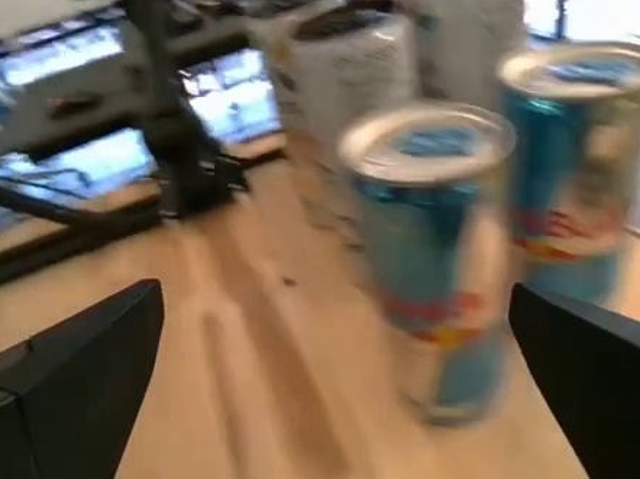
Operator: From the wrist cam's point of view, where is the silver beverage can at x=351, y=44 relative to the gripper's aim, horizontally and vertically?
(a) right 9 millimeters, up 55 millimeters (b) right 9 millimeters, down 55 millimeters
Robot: a
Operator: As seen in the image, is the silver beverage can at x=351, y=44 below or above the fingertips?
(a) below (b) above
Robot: b
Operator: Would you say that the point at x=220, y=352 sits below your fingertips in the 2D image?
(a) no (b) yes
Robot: b
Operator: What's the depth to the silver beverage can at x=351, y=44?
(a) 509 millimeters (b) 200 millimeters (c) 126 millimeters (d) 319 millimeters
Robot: b
